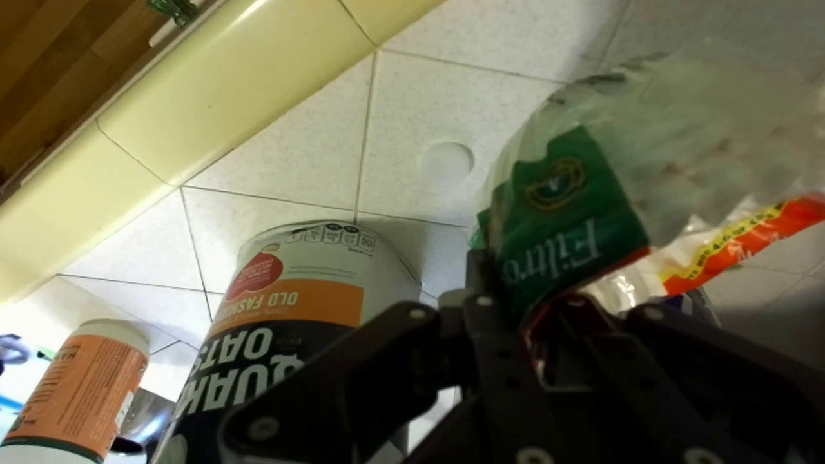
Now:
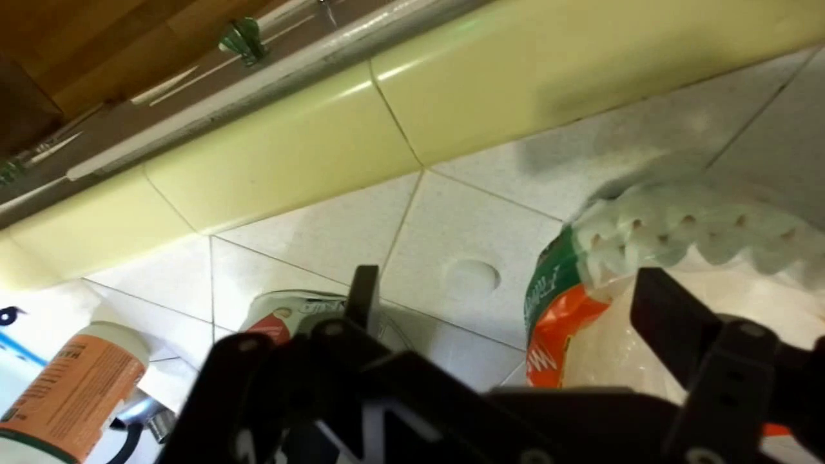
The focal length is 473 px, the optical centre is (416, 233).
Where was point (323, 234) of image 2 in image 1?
[293, 152]
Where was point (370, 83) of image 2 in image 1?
out of view
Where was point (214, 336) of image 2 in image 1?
[209, 305]
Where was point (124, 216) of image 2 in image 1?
[88, 184]
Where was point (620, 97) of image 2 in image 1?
out of view
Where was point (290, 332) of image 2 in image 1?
[283, 264]
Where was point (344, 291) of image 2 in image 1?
[326, 214]
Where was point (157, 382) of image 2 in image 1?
[160, 376]
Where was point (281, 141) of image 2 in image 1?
[228, 50]
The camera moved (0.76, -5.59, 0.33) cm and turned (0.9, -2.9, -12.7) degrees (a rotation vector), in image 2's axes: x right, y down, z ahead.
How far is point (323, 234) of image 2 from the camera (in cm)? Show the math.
Match in image 1: (293, 152)
Lens distortion: small
Without the rotation = (293, 152) rotated by (-0.9, 2.9, 12.7) degrees = (338, 138)
Shift in y = 138 - 234 = -96 px
Pixels from centre = 138 - 233 = -95 px
Depth = (focal length * move down - pixels from centre * move ahead) / shift = (473 * (-5.59) - (-95) * 0.33) / (-96) = (-2644.07 - (-31.35)) / (-96) = -2612.72 / (-96) = 27.2 cm
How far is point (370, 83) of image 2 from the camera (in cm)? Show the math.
Match in image 1: out of view, so can't triangulate
Depth by eye ~ 20.0 cm
